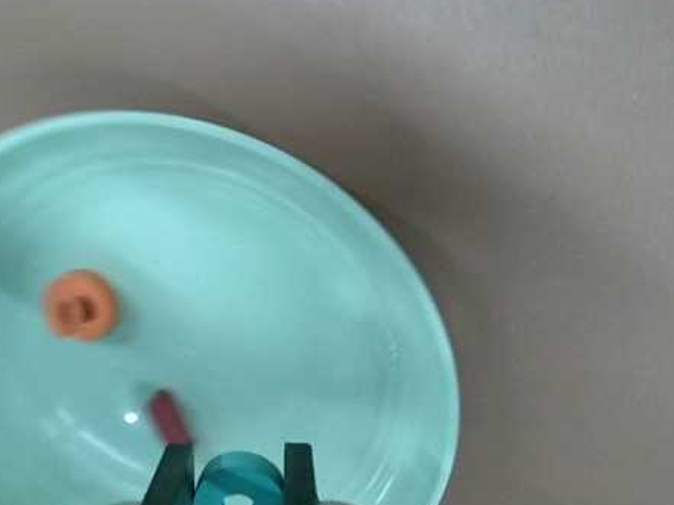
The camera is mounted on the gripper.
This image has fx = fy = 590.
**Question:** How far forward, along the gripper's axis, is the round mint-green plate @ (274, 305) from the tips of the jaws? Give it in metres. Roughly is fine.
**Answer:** Around 0.04 m

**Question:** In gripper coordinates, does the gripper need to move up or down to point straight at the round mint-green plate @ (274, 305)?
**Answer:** Up

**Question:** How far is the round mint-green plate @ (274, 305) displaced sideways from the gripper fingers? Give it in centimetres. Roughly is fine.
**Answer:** Right 1 cm

